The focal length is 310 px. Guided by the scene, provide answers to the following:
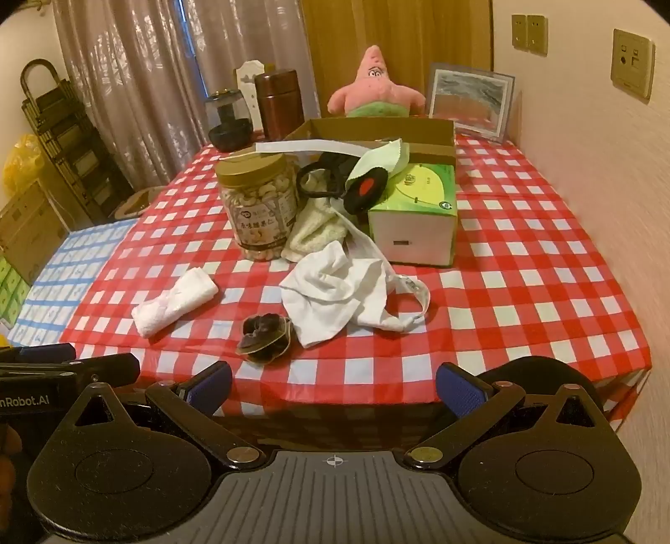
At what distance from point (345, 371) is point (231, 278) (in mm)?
215

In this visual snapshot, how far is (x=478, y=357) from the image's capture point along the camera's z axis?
277 millimetres

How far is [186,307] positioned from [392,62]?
0.787 metres

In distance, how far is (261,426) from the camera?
11.93 inches

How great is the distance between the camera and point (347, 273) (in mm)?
336

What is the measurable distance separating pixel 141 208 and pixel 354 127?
5.895ft

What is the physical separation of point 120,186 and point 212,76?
122.9 cm

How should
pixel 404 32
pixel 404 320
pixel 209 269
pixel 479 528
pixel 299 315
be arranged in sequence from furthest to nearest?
pixel 404 32, pixel 209 269, pixel 299 315, pixel 404 320, pixel 479 528

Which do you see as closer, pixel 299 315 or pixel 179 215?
pixel 299 315

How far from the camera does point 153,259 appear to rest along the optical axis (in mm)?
473

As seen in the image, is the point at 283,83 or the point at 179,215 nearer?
the point at 179,215

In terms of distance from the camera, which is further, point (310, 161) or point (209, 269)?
point (209, 269)

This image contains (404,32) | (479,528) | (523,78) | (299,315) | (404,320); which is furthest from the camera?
(404,32)

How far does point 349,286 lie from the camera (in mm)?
324

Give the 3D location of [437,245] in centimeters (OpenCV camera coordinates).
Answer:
(11.7, -5.1, 34.2)

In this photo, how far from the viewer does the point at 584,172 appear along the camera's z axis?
36.0 centimetres

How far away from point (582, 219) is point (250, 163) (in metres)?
0.517

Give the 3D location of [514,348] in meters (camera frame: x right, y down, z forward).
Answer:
(0.182, 0.059, 0.276)

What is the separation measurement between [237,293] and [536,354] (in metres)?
0.358

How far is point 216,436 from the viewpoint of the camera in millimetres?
62

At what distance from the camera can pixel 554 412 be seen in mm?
63

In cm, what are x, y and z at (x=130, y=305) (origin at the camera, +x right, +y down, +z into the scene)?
(-30.7, 2.4, 39.9)

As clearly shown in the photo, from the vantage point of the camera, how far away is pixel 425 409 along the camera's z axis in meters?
0.260
